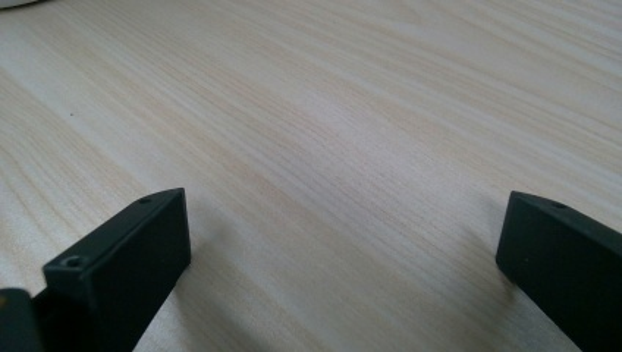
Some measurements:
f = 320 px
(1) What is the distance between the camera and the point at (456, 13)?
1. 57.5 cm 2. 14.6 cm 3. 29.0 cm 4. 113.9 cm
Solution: 2
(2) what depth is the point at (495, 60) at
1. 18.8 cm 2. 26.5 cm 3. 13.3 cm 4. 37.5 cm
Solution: 3
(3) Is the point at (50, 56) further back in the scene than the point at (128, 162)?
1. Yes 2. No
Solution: 1
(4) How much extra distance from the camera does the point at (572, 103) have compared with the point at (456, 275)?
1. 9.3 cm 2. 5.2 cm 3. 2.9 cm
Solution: 3
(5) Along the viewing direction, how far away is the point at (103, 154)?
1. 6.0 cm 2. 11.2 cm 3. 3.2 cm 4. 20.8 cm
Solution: 2
